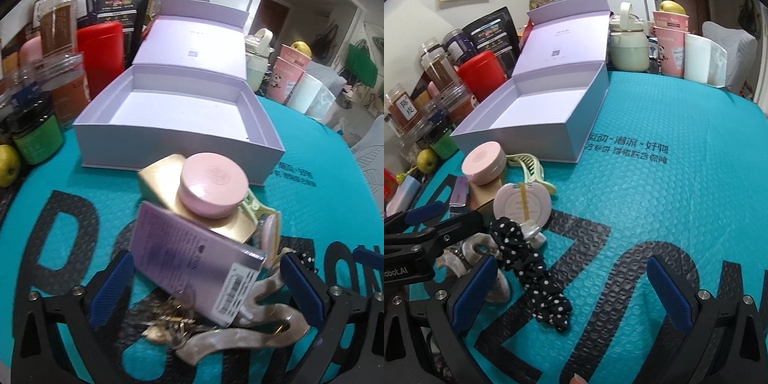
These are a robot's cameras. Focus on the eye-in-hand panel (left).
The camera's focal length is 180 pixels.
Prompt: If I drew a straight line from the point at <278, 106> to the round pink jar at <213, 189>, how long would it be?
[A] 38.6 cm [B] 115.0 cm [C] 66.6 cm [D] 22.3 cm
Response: A

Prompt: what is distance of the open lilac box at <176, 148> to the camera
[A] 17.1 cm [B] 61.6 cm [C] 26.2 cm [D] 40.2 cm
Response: A

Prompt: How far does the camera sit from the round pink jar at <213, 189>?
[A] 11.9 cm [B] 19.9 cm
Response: A

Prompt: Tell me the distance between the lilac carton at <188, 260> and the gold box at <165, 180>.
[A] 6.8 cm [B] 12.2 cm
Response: A

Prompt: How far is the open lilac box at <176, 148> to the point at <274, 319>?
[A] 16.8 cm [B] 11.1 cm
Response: A

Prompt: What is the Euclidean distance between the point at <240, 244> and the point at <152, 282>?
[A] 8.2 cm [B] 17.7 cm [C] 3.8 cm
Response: A

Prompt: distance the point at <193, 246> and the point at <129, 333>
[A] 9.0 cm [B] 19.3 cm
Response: A

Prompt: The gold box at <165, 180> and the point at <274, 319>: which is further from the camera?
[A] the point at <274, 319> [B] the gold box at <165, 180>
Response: B

